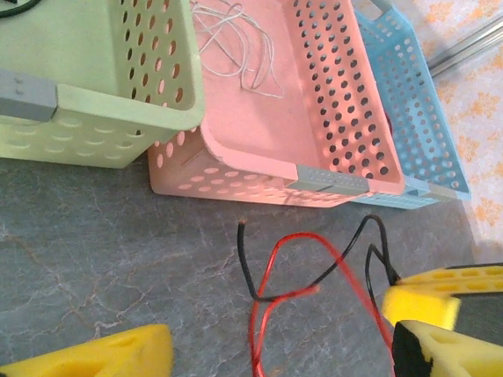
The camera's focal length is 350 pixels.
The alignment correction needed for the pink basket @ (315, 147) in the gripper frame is 3.5 centimetres to the right and 2.8 centimetres down.
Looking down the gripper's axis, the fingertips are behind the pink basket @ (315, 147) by 30.0 centimetres.
